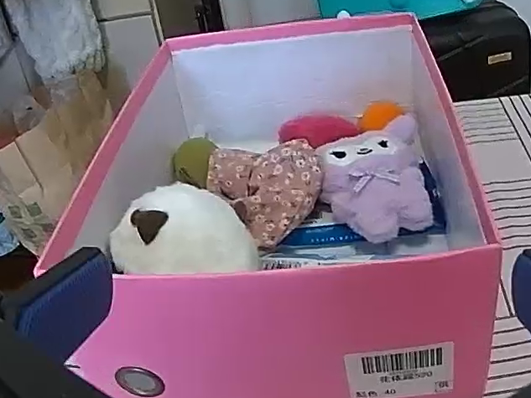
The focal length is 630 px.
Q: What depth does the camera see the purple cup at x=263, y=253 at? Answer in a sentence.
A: The camera can't see the purple cup from here.
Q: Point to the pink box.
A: x=294, y=347
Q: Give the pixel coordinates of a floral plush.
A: x=273, y=188
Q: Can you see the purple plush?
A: yes
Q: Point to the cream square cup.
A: I don't see the cream square cup anywhere in the frame.
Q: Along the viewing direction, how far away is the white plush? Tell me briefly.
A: Roughly 0.323 metres.
